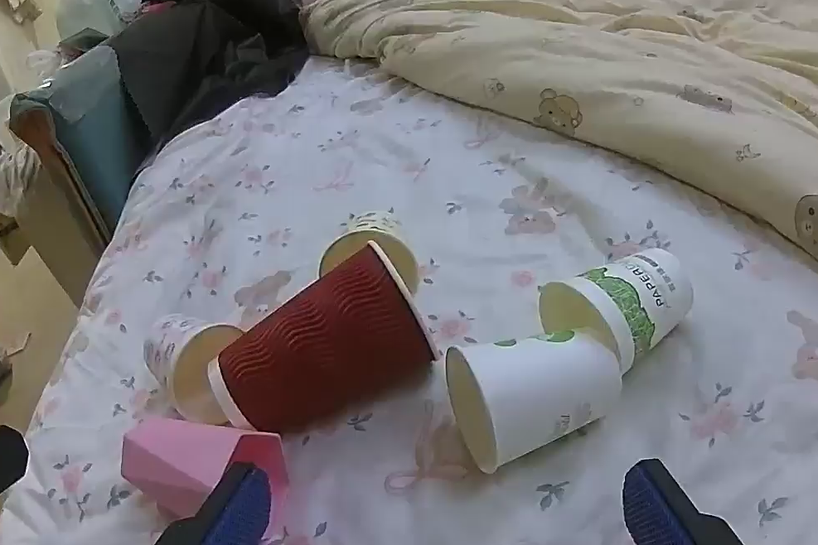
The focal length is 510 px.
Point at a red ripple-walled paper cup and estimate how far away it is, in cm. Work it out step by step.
Pixel: (344, 341)
Edges: (285, 303), (352, 403)
Size in the image = √((352 - 285)² + (403 - 303)²) = 120 px
Actual size ≈ 7.2 cm
Depth = focal length · actual size / size in the image = 510 · 7.2 / 120 = 30.6 cm
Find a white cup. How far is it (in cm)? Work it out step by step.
Pixel: (515, 393)
Edges: (527, 338), (543, 445)
Size in the image = √((543 - 527)² + (445 - 338)²) = 108 px
Actual size ≈ 5.6 cm
Depth = focal length · actual size / size in the image = 510 · 5.6 / 108 = 26.4 cm
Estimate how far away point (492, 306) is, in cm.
37.3
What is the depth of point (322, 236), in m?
0.46
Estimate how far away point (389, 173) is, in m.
0.52
